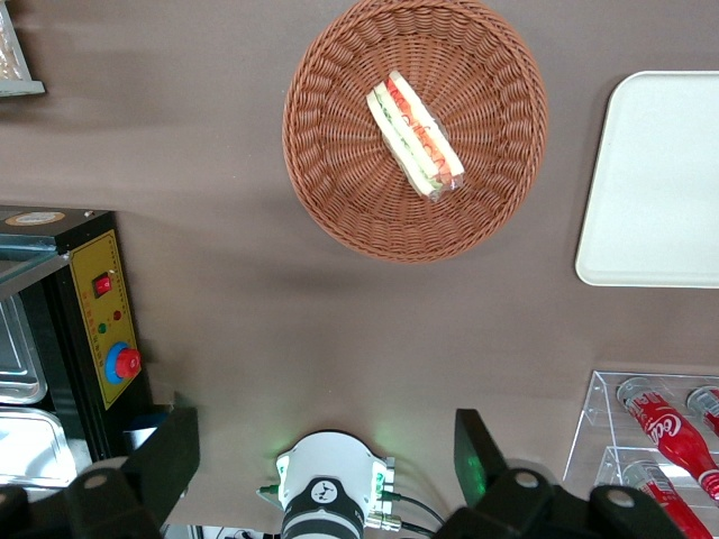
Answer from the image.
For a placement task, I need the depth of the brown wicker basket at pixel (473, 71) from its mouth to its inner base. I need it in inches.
1.8

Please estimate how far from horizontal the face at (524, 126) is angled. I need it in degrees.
65

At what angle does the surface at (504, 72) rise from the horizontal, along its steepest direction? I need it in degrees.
64

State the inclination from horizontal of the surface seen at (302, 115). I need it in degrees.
62

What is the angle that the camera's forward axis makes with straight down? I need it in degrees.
23

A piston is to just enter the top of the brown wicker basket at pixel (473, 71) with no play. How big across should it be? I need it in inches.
10.8

